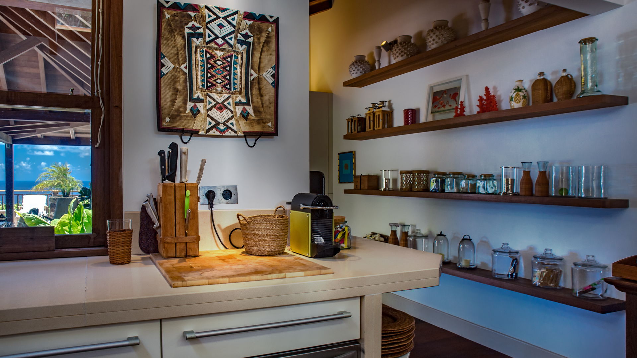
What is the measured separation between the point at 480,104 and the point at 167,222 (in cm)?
244

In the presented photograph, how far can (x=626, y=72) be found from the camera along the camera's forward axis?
2324 mm

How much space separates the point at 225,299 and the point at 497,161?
254 centimetres

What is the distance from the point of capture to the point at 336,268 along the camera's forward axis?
1516 millimetres

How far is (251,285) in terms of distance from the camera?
4.15 feet

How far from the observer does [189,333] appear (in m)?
1.15

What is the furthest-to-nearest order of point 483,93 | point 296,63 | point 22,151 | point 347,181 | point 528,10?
point 347,181, point 483,93, point 528,10, point 296,63, point 22,151

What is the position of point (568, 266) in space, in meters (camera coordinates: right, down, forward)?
(1.59, 0.55, 2.63)

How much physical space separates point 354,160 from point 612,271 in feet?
11.3

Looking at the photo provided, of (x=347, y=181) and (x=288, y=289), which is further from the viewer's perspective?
(x=347, y=181)

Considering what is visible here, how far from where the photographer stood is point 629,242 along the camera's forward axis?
91.3 inches

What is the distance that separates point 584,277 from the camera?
2445 millimetres

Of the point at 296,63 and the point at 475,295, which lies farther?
the point at 475,295

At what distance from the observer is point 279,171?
2133 mm

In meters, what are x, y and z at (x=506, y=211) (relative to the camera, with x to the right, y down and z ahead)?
(1.38, 0.24, 3.06)

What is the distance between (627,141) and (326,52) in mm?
3849

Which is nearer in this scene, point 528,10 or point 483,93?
point 528,10

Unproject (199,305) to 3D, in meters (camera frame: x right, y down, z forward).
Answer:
(-0.33, 0.36, 1.17)

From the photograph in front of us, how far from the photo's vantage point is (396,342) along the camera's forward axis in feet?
5.09

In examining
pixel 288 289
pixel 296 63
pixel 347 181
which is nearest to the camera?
pixel 288 289

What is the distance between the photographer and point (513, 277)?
287 centimetres

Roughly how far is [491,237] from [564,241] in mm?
577

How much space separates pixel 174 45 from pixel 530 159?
238 cm
